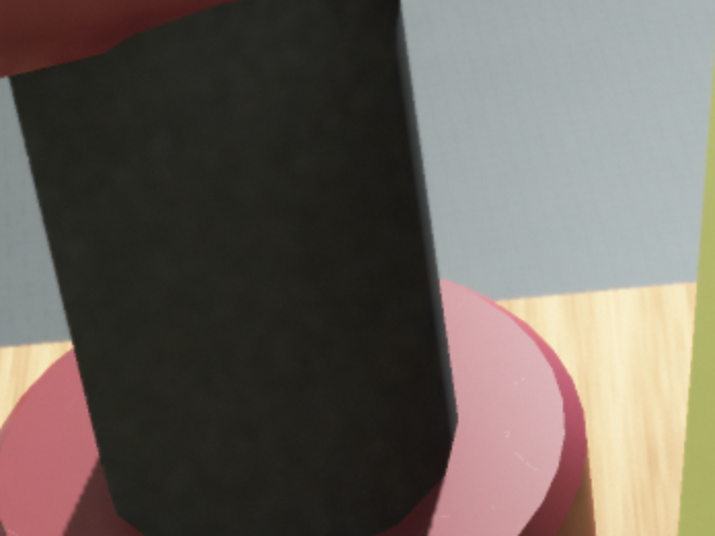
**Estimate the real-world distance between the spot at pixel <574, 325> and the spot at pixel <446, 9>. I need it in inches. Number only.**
61.1

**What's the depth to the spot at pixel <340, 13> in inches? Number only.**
20.1

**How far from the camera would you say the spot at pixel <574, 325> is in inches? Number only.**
26.4

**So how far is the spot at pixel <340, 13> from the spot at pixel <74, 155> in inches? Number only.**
2.0

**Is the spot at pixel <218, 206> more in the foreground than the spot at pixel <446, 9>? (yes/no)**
yes

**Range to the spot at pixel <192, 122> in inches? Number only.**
20.0

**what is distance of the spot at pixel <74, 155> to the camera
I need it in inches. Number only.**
20.5

